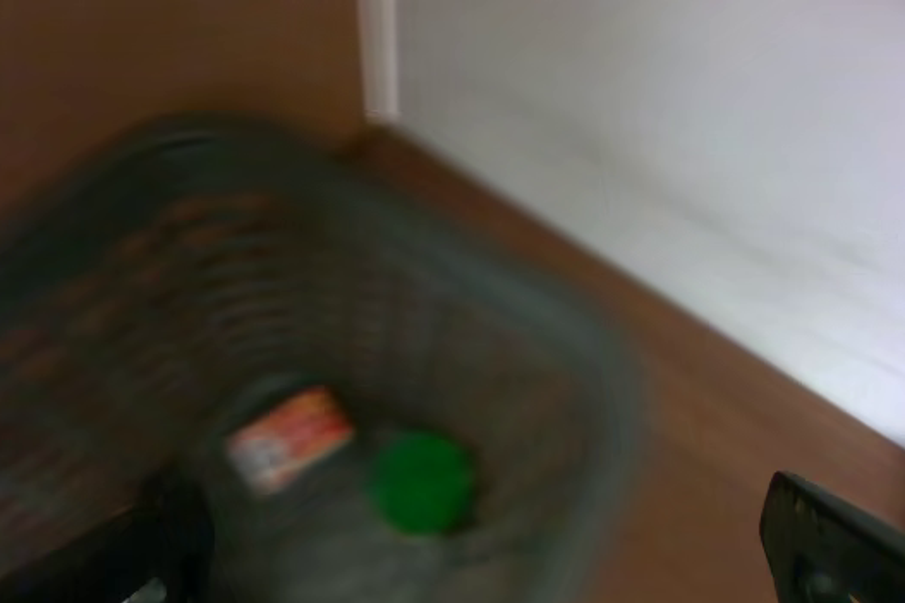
- The green lid at (423, 475) width?
(A) 7.2 cm
(B) 13.4 cm
(C) 25.0 cm
- (A) 7.2 cm
- Work out how far the green lid at (423, 475) is from the camera's viewpoint.
(A) 61.0 cm
(B) 39.0 cm
- (B) 39.0 cm
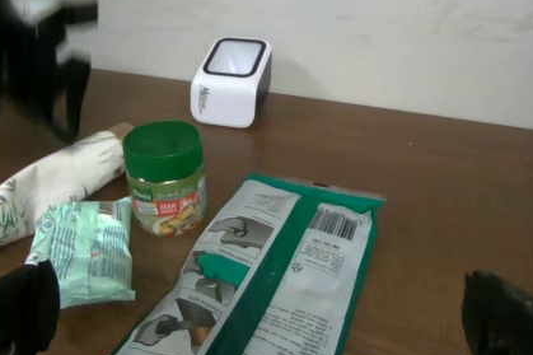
- The jar at (162, 143) width?
(A) 13.0 cm
(B) 6.1 cm
(C) 27.3 cm
- (B) 6.1 cm
- Work out how far the green package at (83, 228) is from the camera's viewpoint.
(A) 32.6 cm
(B) 15.4 cm
- (A) 32.6 cm
